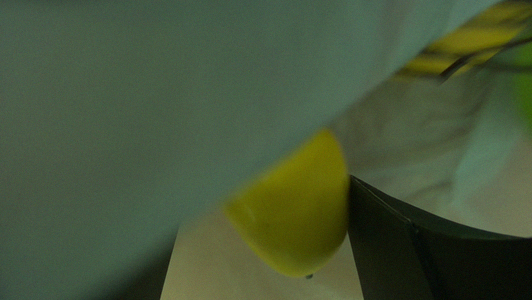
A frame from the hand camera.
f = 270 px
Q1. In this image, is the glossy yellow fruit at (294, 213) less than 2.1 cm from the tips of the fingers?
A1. No.

